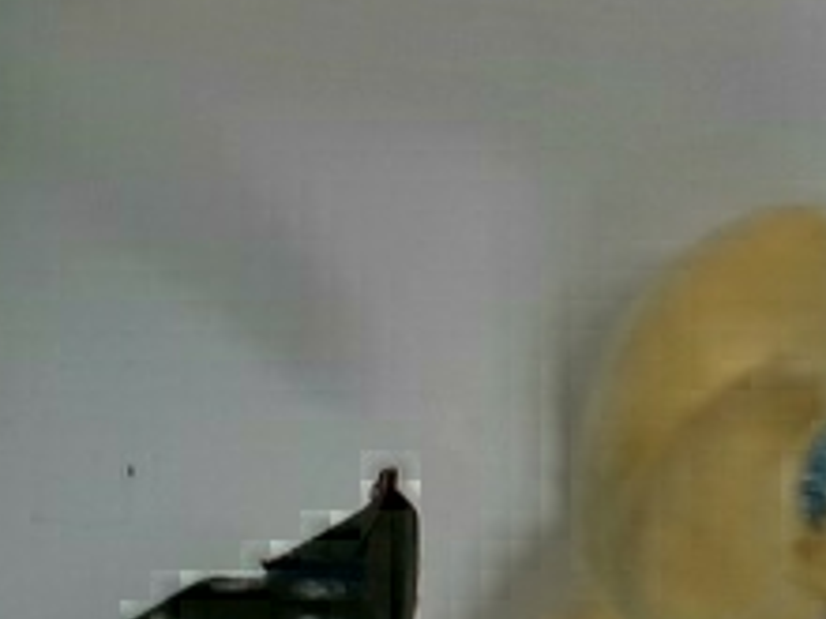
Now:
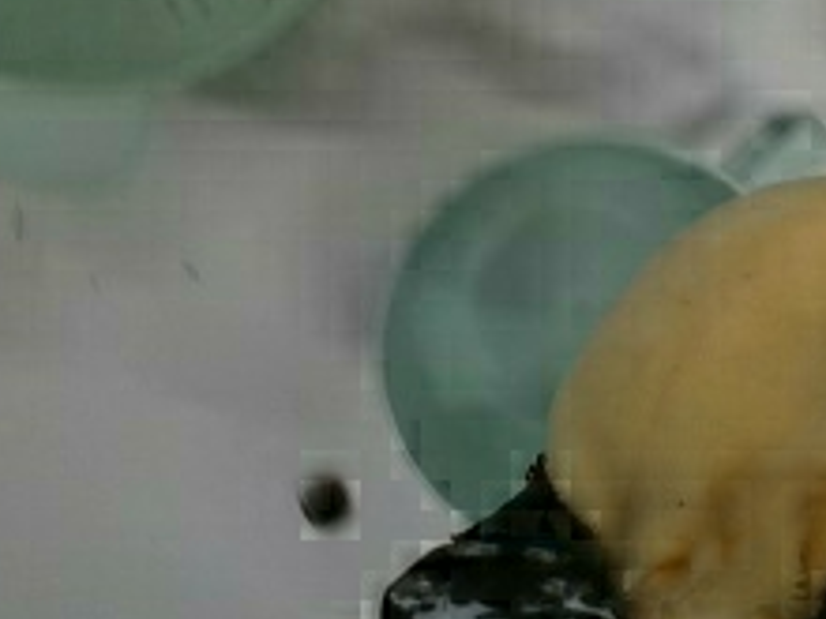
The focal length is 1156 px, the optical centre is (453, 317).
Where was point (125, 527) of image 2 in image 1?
out of view
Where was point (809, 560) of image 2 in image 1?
moved
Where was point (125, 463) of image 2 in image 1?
out of view
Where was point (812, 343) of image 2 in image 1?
moved
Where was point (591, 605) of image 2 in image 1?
on the gripper
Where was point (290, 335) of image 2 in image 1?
out of view
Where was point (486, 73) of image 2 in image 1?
out of view
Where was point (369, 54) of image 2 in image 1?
out of view
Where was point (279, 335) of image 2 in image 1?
out of view
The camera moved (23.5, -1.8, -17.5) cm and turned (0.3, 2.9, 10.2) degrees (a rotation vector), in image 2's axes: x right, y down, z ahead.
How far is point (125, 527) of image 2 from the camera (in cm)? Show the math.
In image 1: out of view, so can't triangulate
Estimated depth ≈ 36.8 cm
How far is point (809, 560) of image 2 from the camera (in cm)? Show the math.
In image 1: it moved, so can't triangulate
Estimated depth ≈ 13.6 cm
